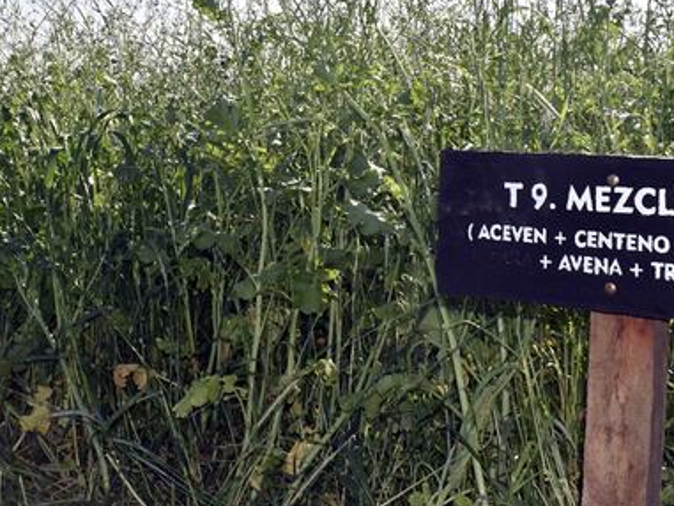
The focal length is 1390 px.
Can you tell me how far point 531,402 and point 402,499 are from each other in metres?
0.53

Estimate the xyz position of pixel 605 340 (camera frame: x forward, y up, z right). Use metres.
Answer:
(2.65, -0.16, 0.50)

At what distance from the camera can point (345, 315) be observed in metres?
3.46

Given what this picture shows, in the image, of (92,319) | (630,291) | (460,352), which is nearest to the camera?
(630,291)

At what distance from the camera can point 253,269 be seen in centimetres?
335

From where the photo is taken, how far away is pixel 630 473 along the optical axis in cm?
266

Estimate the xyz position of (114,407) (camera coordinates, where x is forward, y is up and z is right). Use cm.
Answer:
(364, -41, -59)

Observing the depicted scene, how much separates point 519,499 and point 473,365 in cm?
30

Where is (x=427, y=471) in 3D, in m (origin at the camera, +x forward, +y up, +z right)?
(3.27, -0.51, 0.21)

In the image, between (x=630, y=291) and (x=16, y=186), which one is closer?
(x=630, y=291)

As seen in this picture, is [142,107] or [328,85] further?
[142,107]

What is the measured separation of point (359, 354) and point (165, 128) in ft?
2.64

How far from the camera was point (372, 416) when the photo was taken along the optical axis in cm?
310

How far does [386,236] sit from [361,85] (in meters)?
0.40

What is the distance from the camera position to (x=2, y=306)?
3817mm

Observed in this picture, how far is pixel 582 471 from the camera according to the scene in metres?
2.84

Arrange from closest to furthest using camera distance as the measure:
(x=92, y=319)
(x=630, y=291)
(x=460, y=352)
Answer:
(x=630, y=291) → (x=460, y=352) → (x=92, y=319)

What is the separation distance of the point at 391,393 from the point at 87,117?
1.28m

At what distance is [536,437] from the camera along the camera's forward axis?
2.97 metres

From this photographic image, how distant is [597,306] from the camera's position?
2602 mm

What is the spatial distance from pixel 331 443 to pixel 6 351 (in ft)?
3.20

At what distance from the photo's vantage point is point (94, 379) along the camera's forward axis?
3.65 m

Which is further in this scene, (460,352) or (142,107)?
(142,107)
